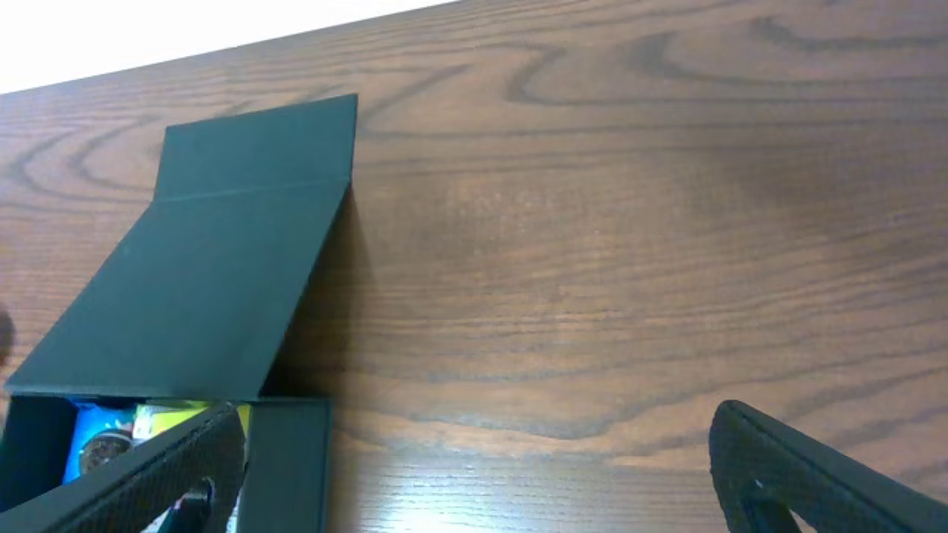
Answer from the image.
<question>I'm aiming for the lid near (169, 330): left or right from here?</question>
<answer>left</answer>
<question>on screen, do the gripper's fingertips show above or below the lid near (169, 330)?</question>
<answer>below</answer>
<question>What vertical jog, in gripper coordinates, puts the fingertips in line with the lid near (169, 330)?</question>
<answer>9.9 cm down</answer>
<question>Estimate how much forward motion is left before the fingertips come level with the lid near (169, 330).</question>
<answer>19.3 cm</answer>
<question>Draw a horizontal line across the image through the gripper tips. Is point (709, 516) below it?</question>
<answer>yes</answer>
